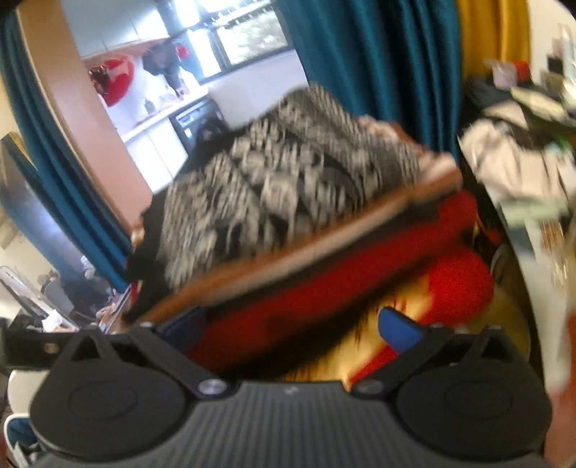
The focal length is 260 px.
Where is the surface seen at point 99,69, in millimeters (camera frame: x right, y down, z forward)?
(-1293, -1188, 1142)

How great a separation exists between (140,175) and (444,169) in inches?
66.91

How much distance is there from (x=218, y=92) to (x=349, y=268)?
2.38 metres

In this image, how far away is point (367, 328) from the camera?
0.23 metres

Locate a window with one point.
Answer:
(248, 36)

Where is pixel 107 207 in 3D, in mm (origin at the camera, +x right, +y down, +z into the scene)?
(-1099, -226, 1305)

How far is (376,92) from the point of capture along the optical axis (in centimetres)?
41.6

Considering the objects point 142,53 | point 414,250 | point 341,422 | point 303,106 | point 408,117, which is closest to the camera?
point 341,422

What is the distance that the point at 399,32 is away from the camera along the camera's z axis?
324 mm

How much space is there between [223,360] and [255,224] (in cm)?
9.9

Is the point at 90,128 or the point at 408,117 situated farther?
the point at 90,128

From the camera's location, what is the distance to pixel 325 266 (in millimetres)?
191

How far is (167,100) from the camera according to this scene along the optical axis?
1897 millimetres

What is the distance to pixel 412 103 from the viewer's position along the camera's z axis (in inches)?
16.21

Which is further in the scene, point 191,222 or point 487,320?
point 487,320

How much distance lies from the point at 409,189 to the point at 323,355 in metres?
0.17

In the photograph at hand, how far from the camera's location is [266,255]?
190mm

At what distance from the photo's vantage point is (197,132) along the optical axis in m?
1.94
